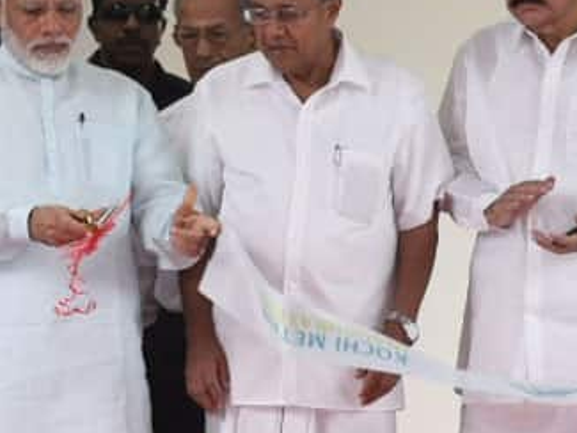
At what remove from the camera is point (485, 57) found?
540 centimetres

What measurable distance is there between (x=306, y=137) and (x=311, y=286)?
31 centimetres

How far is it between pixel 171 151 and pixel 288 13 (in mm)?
403

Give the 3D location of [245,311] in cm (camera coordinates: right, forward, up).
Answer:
(-9, 510, -19)

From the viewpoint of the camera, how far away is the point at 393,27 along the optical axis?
1548cm

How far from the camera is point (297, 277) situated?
17.0 feet

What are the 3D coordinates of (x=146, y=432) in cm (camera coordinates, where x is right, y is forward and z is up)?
(-30, 525, -45)

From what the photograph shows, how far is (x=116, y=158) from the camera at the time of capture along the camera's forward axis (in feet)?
17.2

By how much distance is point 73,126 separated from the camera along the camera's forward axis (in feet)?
17.1

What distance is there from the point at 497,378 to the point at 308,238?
1.58 feet

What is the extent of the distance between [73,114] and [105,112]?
2.9 inches

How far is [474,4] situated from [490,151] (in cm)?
1022

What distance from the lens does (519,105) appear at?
5.32 metres

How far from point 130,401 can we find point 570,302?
928 mm

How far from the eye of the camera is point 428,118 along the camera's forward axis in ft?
17.2

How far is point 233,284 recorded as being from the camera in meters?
5.12

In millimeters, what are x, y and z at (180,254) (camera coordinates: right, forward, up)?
(-216, 5033, -76)

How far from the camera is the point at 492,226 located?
522cm
